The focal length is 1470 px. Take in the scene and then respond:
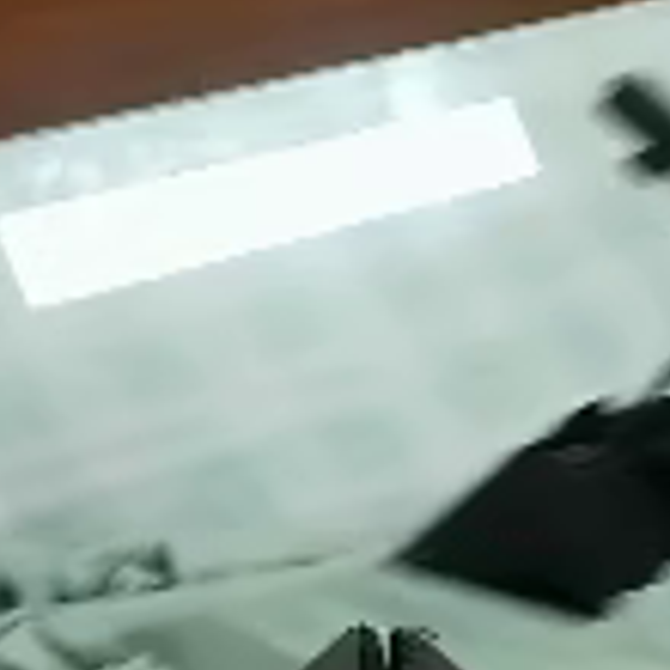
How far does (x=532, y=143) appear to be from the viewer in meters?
0.89

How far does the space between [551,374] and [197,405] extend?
0.19 meters

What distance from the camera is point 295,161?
0.83 m

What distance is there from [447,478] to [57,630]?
20.8cm

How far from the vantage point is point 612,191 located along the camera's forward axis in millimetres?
880

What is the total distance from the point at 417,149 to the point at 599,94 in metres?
0.14

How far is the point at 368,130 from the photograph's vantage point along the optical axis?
0.86m

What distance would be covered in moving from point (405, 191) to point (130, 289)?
0.18 metres

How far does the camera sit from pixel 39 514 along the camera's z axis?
0.66 meters

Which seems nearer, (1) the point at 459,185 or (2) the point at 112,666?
(2) the point at 112,666

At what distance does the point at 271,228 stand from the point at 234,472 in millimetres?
158

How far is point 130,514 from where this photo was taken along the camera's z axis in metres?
0.67

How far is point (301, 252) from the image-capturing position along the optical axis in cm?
79.2

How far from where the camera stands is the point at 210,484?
0.69m

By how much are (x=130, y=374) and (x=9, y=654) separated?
6.26 inches

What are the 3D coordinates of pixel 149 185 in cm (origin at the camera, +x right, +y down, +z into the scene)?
(-9.9, -7.9, 79.4)

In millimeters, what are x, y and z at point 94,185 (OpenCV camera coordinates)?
(-126, -78, 785)

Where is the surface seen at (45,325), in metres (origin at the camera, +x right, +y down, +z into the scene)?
(-0.141, -0.004, 0.724)

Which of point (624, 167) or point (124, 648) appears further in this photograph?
point (624, 167)

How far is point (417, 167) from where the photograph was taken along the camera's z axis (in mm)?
852
